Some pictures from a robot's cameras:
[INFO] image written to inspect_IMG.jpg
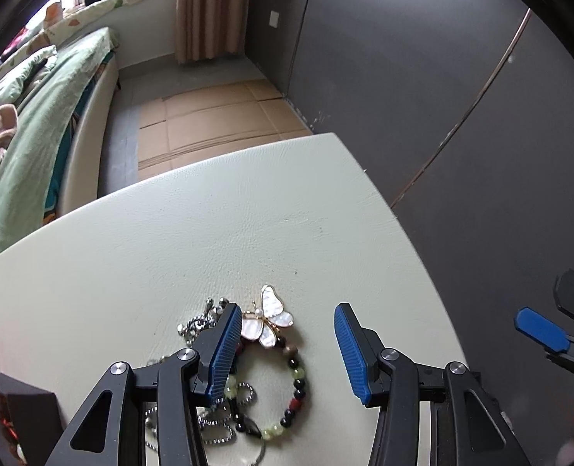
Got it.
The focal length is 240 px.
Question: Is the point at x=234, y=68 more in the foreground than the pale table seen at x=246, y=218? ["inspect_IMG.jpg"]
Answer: no

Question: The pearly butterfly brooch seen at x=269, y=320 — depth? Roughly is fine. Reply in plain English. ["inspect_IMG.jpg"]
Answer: Somewhere near 142 mm.

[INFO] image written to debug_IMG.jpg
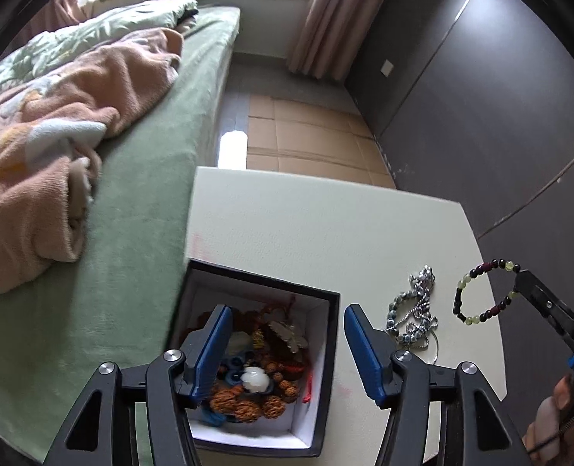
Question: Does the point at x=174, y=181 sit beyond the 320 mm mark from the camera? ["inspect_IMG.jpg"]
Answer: no

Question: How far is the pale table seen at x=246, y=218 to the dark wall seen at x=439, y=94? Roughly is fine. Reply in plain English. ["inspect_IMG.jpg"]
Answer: 507 mm or so.

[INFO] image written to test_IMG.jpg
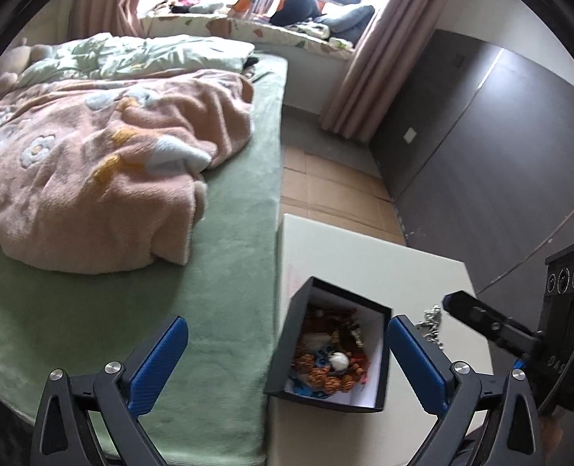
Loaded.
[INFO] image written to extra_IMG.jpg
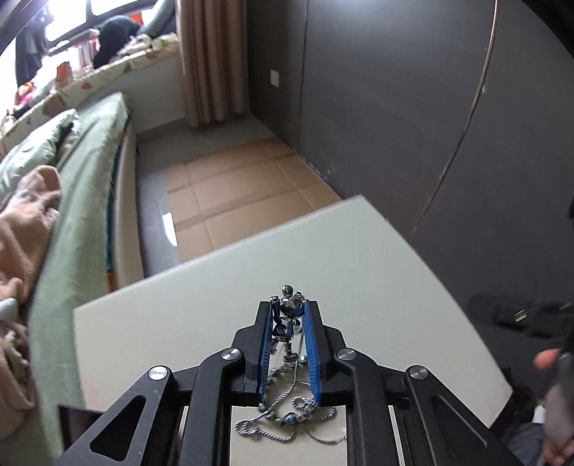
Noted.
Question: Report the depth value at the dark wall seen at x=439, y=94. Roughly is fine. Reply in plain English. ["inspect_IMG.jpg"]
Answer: 375 mm or so.

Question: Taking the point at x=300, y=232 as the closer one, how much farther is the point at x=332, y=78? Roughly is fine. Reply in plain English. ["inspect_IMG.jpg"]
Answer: The point at x=332, y=78 sits 494 mm further back.

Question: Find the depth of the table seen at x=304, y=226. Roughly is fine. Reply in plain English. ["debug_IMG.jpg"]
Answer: Somewhere near 245 mm.

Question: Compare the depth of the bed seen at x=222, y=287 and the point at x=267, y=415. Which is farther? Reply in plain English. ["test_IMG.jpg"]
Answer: The bed seen at x=222, y=287 is the more distant one.

